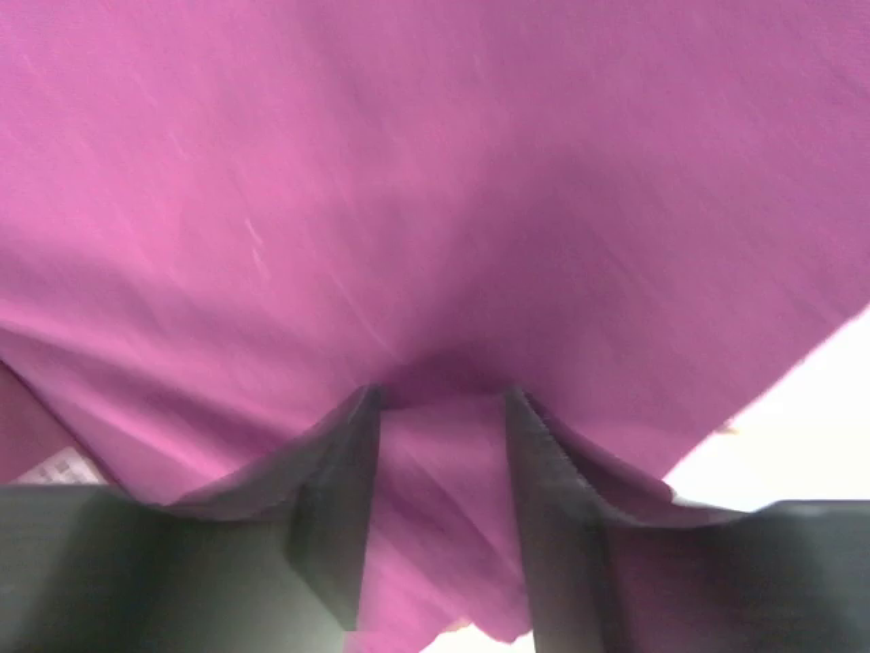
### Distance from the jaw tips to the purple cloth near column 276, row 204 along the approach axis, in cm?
2.8 centimeters

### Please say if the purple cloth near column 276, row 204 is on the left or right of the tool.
left

